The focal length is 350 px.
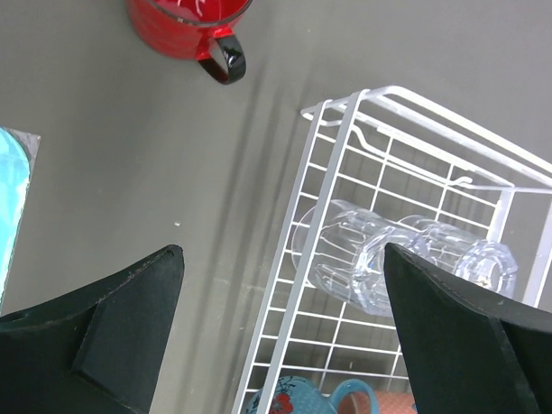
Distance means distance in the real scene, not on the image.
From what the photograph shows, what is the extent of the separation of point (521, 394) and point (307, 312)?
31.3 centimetres

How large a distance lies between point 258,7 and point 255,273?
9.83 inches

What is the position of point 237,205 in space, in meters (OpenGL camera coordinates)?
(-0.036, 0.002, -0.331)

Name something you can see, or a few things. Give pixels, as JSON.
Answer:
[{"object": "red mug", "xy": [189, 21]}]

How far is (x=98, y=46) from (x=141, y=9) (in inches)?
2.57

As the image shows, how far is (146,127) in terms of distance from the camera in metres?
0.297

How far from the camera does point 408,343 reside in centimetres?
11.8

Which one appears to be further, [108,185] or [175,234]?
[175,234]

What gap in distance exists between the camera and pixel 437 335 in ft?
0.311

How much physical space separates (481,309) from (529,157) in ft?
0.817

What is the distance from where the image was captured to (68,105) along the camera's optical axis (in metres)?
0.274

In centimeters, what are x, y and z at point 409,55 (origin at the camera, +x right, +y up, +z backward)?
(14.9, 16.9, -38.9)

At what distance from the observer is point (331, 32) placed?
35.2 centimetres

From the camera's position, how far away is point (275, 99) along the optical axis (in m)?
0.336

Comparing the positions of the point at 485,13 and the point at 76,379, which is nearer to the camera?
the point at 76,379

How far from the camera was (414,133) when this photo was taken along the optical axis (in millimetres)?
399

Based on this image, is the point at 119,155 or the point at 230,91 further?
the point at 230,91

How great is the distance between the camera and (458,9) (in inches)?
16.13
